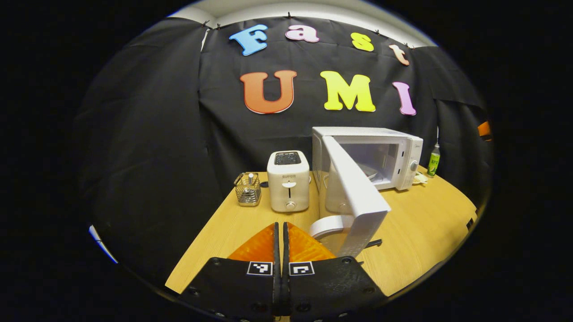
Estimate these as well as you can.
I want the depth gap: how far behind the spot at (351, 241) is the spot at (214, 155) (inches)? Just the number.
Answer: 25.4
Camera-wise, the spot at (330, 140) or the spot at (356, 95), which is closer?
Answer: spot at (330, 140)
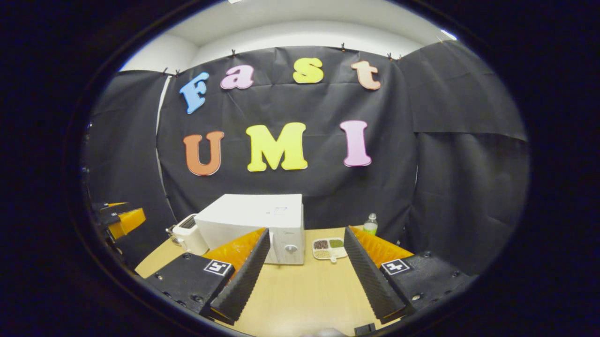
I want the depth gap: how far behind the spot at (314, 122) is the spot at (402, 242) (inches)? Just the number.
Answer: 5.7
Camera-wise, the spot at (317, 265) or the spot at (407, 192), which is closer?
Answer: spot at (317, 265)
